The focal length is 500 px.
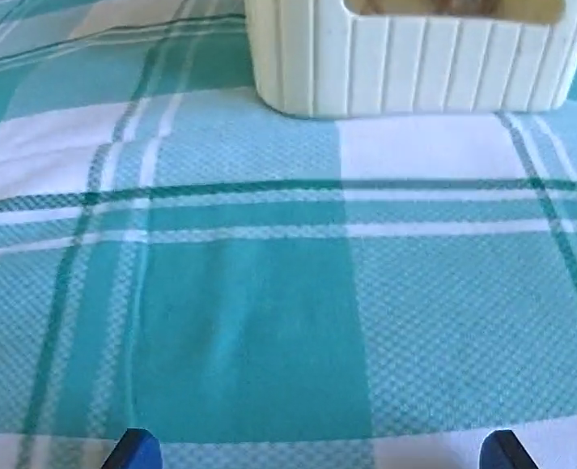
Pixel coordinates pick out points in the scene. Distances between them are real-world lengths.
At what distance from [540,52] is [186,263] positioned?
173 mm

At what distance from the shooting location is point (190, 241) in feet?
0.55

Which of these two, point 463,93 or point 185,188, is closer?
point 185,188

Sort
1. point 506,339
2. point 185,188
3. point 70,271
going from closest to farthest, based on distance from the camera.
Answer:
point 506,339, point 70,271, point 185,188

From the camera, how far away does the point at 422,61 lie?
194mm

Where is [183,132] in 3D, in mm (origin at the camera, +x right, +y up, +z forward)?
(-45, 44, 209)

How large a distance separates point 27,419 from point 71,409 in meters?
0.01

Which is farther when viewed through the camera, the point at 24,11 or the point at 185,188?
the point at 24,11

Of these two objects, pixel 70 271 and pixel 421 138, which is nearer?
pixel 70 271

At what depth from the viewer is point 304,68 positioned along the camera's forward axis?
0.636 ft

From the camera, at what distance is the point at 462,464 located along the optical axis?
11.2cm

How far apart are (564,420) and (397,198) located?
0.10 m

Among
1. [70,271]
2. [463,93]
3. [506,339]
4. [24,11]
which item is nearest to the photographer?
[506,339]

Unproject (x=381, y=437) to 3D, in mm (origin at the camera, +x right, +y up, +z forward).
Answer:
(24, -51, 119)

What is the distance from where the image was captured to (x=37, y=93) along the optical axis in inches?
9.79

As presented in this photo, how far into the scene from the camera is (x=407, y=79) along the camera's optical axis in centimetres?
19.9

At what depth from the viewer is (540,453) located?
111 mm

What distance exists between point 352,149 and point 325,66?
1.40 inches

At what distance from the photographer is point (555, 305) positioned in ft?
0.47

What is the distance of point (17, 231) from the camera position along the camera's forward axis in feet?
0.57

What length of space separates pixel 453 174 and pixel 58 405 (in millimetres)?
160

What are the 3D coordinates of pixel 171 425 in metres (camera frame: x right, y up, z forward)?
(-0.032, -0.049, 0.122)

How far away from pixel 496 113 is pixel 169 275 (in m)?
0.16
